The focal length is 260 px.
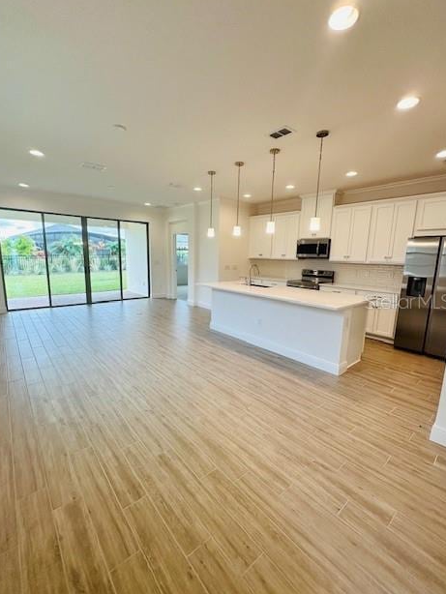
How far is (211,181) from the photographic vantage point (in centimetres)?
500

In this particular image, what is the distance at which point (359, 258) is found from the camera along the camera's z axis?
16.5 feet

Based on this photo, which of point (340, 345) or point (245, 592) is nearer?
point (245, 592)

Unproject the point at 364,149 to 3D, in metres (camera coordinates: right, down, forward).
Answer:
(1.84, -1.92, 3.36)

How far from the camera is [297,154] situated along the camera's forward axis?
11.7 feet

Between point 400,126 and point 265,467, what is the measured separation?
3555mm

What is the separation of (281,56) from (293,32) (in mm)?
200

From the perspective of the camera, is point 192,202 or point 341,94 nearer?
point 341,94

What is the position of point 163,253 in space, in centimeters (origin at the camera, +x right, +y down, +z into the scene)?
(-199, -142, 852)

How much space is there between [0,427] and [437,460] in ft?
11.9

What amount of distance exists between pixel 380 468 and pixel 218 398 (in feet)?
4.93

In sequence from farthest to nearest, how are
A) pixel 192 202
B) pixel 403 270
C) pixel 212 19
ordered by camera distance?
pixel 192 202
pixel 403 270
pixel 212 19

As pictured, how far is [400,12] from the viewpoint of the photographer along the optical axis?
4.95 ft

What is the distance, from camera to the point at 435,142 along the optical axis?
10.1ft

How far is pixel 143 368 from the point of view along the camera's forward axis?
3.39m

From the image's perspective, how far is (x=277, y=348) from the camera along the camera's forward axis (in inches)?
159

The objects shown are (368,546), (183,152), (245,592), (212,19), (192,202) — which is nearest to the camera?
(245,592)

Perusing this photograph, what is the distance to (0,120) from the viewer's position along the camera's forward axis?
2.83 meters

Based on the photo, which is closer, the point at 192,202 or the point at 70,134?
the point at 70,134

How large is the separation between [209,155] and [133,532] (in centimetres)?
407

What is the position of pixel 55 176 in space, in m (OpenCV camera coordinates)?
(-3.24, -2.33, 5.00)

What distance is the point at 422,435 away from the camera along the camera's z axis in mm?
2218

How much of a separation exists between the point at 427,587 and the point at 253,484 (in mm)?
925
